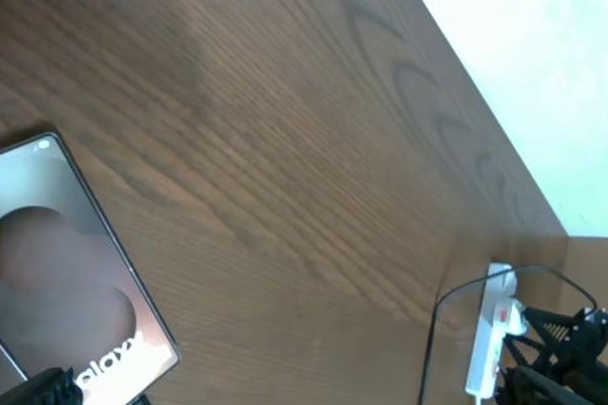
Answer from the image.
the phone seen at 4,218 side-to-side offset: 14.1 cm left
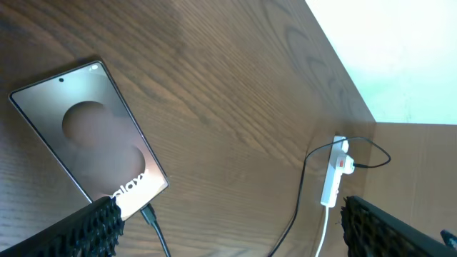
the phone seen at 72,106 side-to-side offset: 14.3 cm left
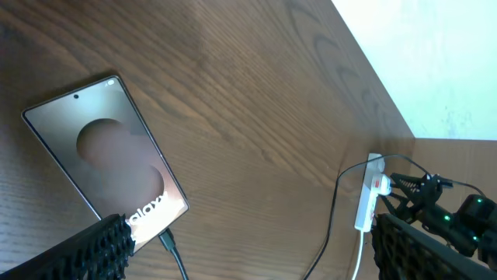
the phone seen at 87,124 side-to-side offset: 13.9 cm left
